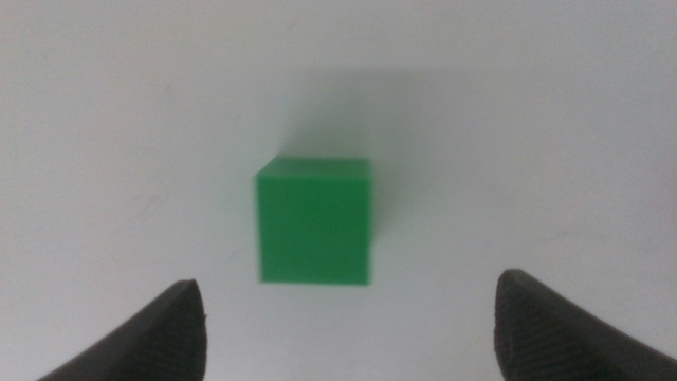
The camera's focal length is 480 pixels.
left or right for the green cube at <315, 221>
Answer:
left
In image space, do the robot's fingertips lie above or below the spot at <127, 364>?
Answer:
above
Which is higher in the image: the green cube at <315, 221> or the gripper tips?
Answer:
the green cube at <315, 221>
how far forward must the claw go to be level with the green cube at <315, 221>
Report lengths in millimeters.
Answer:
85
